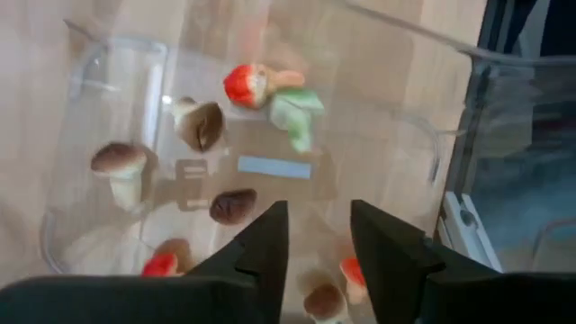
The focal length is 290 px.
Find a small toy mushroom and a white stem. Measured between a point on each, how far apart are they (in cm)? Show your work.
Small toy mushroom: at (119, 160), depth: about 15.0 cm
White stem: at (127, 187), depth: about 15.5 cm
Difference in the image plane: about 1.4 cm
Depth difference = 15.5 - 15.0 = 0.5 cm
Distance = sqrt(difference in the image plane^2 + depth difference^2) = sqrt(1.4^2 + 0.5^2) = 1.5 cm
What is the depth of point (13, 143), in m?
0.159
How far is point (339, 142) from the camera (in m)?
0.185
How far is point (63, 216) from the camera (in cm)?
16.6
